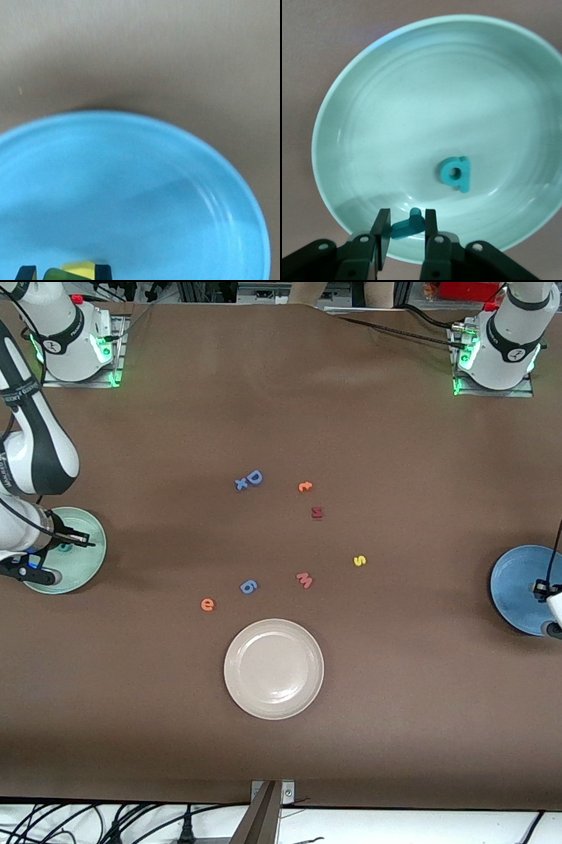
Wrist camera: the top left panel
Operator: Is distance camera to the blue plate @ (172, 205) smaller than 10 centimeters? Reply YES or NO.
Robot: NO
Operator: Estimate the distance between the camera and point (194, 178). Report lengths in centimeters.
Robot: In this image, the depth of point (194, 178) is roughly 19.6 centimeters.
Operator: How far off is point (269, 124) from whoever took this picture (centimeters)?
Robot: The camera sees point (269, 124) at a depth of 20.8 centimeters.
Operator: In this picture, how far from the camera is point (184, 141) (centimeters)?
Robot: The scene depth at point (184, 141) is 18.1 centimeters.
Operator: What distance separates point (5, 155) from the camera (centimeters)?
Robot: Point (5, 155) is at a depth of 17.5 centimeters.
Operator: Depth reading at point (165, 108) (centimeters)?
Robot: The picture puts point (165, 108) at a depth of 19.5 centimeters.
